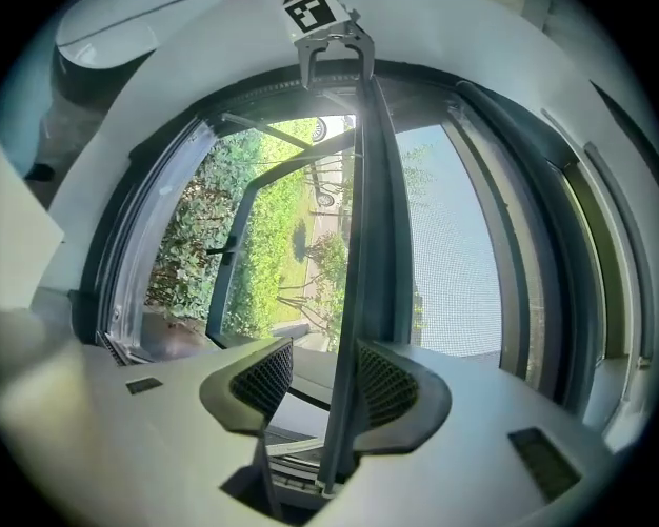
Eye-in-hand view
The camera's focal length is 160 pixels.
Q1. Which is the closer of the two, point x=447, y=243 or point x=410, y=137?
A1. point x=447, y=243

Q2. dist point x=238, y=174 to point x=201, y=283 in centimeters? A rough figure will do.
A2. 55 centimetres

Q3. Can you tell if point x=264, y=122 is more than 70 centimetres away from the camera?
A3. no

Q4. Calculate the distance from point x=410, y=137 to point x=447, y=243. (Unit: centimeters) A rough figure will do.
A4. 31 centimetres

Q5. Could you estimate how far point x=201, y=283 is from the camera in centimeters? A rough figure will do.
A5. 53 centimetres

